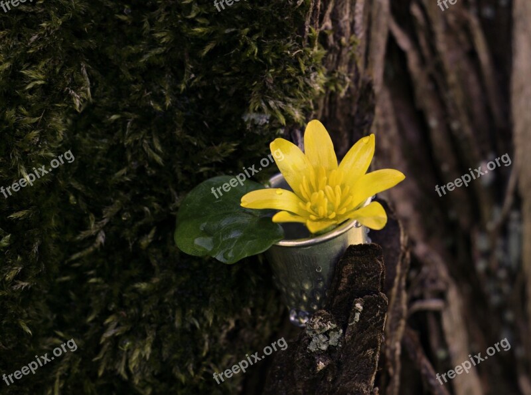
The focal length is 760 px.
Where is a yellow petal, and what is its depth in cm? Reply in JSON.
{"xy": [273, 200], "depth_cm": 13.2}
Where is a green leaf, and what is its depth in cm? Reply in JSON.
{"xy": [224, 222], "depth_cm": 14.0}
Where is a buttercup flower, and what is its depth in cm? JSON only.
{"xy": [326, 183], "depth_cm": 13.6}
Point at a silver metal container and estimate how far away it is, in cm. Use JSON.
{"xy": [308, 262], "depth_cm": 14.1}
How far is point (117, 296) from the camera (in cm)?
15.0
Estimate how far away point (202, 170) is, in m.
0.150
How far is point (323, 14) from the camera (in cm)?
15.2
